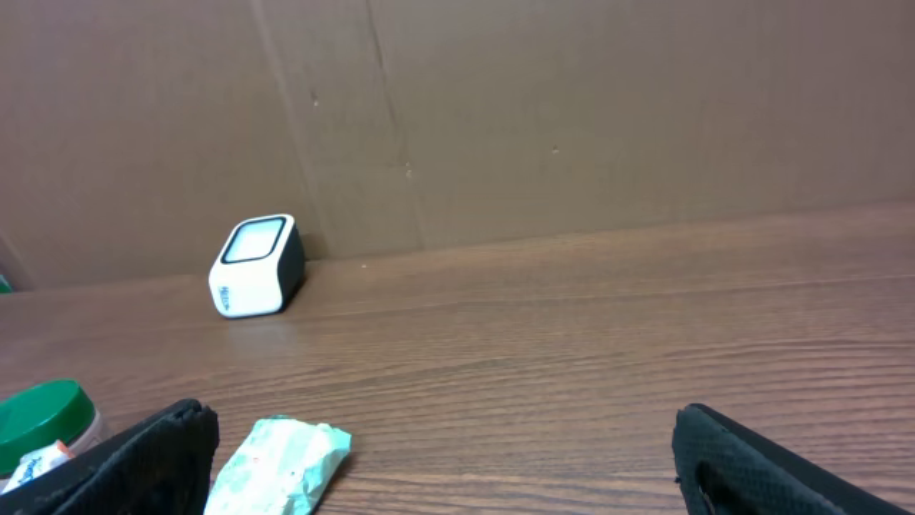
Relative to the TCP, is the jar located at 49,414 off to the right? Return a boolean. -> False
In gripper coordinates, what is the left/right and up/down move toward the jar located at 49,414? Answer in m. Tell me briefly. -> It's 0.271m left and 0.152m down in the gripper's frame.
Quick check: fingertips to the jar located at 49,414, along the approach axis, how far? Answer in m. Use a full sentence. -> In the gripper's forward direction, the gap from the tips to the jar located at 49,414 measures 0.161m.
